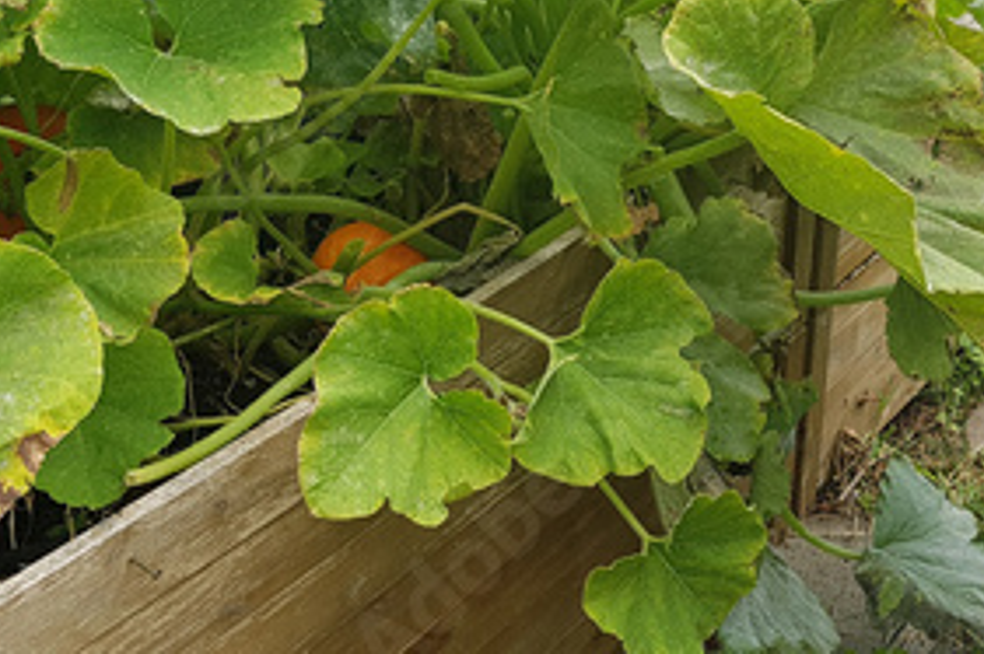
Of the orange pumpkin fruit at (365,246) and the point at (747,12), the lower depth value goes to the point at (747,12).
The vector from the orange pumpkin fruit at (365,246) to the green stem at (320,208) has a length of 0.2ft.
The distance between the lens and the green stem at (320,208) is 5.4ft.
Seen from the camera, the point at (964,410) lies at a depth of 9.8ft.
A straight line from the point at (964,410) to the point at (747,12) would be 5.7ft long.
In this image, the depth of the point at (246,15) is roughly 4.8ft.
